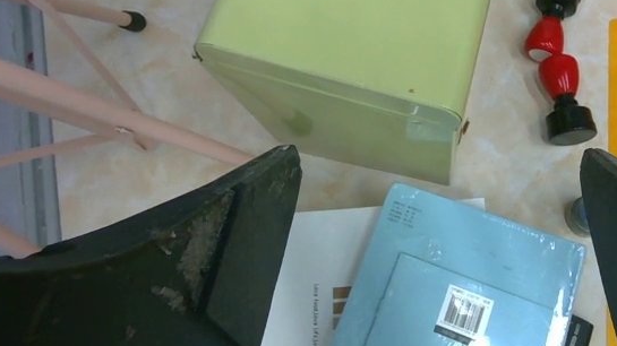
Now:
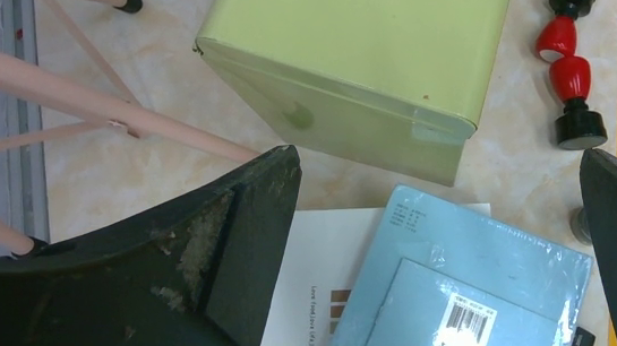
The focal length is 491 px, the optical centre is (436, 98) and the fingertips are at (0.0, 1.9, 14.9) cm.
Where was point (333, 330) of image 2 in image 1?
[335, 326]
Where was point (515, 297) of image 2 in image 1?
[511, 287]
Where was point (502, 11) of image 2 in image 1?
[483, 8]
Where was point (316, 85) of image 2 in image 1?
[310, 85]
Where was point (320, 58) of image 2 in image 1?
[312, 59]
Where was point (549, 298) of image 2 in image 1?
[544, 286]
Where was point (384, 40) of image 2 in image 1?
[372, 40]
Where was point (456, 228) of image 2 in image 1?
[452, 223]
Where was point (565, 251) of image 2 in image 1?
[558, 241]
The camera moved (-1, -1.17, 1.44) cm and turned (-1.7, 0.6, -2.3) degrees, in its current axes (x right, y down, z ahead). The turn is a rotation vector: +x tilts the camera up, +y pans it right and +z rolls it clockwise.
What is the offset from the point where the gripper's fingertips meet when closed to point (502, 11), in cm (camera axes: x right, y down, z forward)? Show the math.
Match in image 1: (483, 8)
Lens distortion: small
Without the rotation = (483, 8) rotated by (1.7, -0.6, 2.3) degrees = (482, -5)
Parallax in x = 482 - 502 = -20 px
Pixels from centre = 482 - 436 = 46 px
Depth = (focal length * move right - pixels from centre * move ahead) / parallax = (491 * (-1) - 46 * 1.44) / (-20) = (-491 - 66.24) / (-20) = -557.24 / (-20) = 27.9 cm
Right of the camera = (x - centre x) * depth / focal length = (502 - 436) * 27.9 / 491 = 3.8 cm
Down from the camera = (y - centre y) * depth / focal length = (11 - 98) * 27.9 / 491 = -4.9 cm
From the fingertips = (right, down, depth) - fingertips = (3.8, -4.9, 27.9) - (0.0, 1.9, 14.9) = (3.8, -6.8, 13.0) cm
If I closed now, would that point be between the fingertips? no
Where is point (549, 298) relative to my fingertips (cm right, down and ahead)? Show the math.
Match in image 1: (544, 286)
Lens distortion: small
Without the rotation = (544, 286) rotated by (1.7, -0.6, 2.3) degrees = (530, 273)
Parallax in y = 273 - 298 = -25 px
Pixels from centre = 273 - 98 = 175 px
Depth = (focal length * move down - pixels from centre * move ahead) / parallax = (491 * (-1.17) - 175 * 1.44) / (-25) = (-574.47 - 252) / (-25) = -826.47 / (-25) = 33.1 cm
Right of the camera ≈ 7.7 cm
Down from the camera ≈ 13.6 cm
From the fingertips = (right, down, depth) - fingertips = (7.7, 13.6, 33.1) - (0.0, 1.9, 14.9) = (7.7, 11.7, 18.2) cm
If I closed now, would that point be between the fingertips? no
